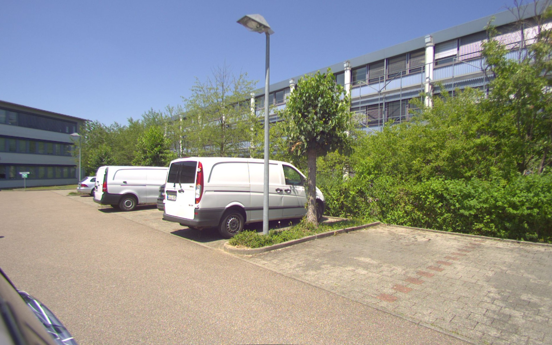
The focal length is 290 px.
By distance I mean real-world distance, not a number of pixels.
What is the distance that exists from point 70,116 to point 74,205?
3418 centimetres

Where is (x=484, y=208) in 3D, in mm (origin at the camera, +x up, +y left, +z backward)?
(-851, -5022, -6770)

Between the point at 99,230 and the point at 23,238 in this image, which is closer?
the point at 23,238

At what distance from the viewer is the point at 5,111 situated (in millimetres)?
33787

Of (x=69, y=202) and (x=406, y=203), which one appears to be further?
(x=69, y=202)

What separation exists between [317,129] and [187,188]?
3.21m

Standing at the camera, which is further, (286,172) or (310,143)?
(286,172)

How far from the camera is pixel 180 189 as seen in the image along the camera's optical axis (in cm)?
656

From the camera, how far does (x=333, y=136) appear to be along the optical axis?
22.6 ft

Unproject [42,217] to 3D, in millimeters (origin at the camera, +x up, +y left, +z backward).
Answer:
(-1652, 8440, -10562)

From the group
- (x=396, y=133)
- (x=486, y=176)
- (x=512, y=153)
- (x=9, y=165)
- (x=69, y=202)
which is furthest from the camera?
(x=9, y=165)

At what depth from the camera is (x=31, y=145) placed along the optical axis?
37.7 metres

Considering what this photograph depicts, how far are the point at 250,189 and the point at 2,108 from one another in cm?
4130

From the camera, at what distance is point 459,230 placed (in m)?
7.38

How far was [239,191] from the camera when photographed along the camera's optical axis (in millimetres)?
6786

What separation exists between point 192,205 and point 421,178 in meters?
6.91

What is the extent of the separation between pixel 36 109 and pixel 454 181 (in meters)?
46.2

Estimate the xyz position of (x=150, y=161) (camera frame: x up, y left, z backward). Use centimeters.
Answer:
(52, 630, -1496)

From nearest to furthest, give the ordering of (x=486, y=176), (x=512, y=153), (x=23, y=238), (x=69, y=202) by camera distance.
(x=23, y=238) < (x=512, y=153) < (x=486, y=176) < (x=69, y=202)

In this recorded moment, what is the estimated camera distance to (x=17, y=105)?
34.3 meters

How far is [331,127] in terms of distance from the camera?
6261 millimetres

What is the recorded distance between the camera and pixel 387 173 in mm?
10449

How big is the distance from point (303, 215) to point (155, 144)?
32.7 ft
